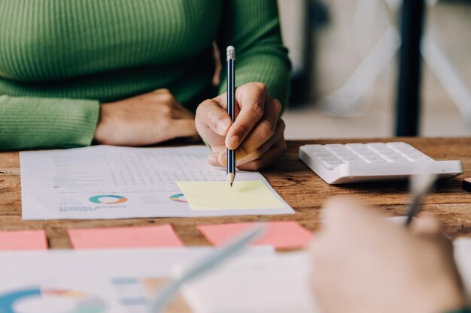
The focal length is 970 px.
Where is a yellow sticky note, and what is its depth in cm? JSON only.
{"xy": [229, 195], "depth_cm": 76.3}
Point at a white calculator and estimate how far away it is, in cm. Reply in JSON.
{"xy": [373, 161], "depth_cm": 82.1}
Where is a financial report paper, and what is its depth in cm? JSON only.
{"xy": [121, 184], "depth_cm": 78.2}
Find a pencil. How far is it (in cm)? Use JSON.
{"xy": [230, 109], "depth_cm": 82.3}
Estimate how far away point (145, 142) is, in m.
0.953
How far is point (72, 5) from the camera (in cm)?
101.7
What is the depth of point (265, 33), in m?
1.089
